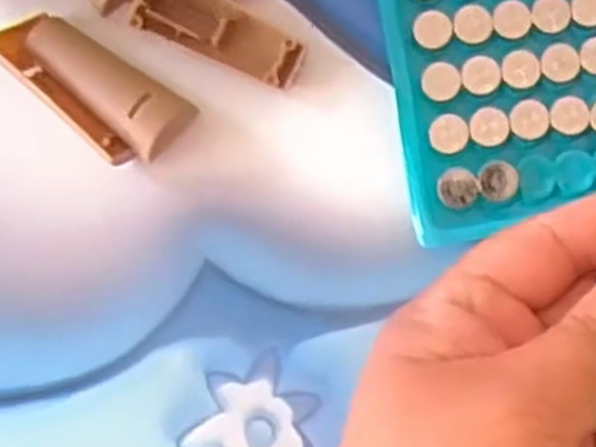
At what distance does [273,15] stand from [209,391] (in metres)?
0.110

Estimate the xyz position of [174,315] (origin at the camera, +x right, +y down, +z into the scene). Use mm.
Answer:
(-34, 27, 275)

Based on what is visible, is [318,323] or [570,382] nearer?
[570,382]

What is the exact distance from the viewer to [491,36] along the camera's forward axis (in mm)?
266

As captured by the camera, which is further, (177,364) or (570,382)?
(177,364)

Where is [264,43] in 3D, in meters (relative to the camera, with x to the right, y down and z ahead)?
(-0.009, -0.052, 0.276)

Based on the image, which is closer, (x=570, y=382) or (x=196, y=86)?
(x=570, y=382)

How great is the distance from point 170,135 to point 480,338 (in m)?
0.111

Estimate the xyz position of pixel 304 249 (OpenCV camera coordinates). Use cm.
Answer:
(0.3, 0.7, 27.3)

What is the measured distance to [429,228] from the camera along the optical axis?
261mm

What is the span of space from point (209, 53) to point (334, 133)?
0.141 feet

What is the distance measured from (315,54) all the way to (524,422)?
134 millimetres

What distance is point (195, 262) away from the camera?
276 mm

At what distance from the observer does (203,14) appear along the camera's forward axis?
0.909 ft

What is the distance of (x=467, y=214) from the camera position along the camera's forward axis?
261 mm

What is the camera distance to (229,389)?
27.1 centimetres

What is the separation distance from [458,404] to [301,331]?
0.275 feet

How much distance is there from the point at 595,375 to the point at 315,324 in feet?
0.307

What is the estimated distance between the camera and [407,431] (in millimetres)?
196

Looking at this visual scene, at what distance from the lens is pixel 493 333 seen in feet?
0.711

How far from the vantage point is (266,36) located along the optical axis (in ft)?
0.908
